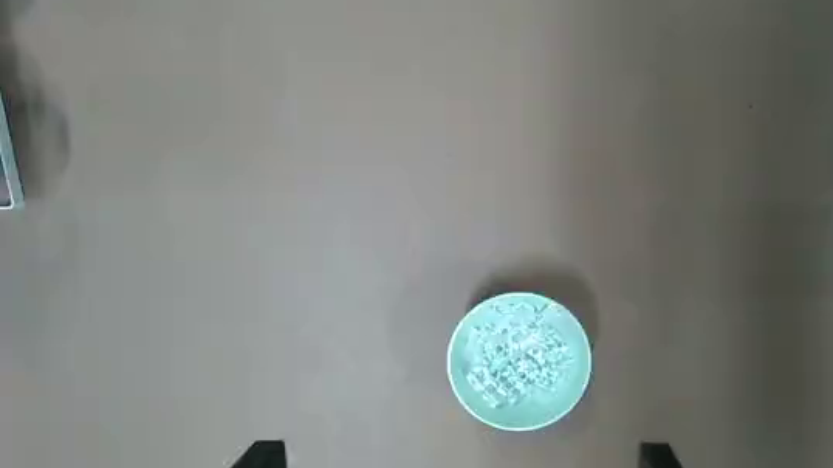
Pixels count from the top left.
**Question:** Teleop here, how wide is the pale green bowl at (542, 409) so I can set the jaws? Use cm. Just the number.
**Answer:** 13.5

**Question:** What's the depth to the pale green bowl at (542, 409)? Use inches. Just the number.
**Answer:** 23.3

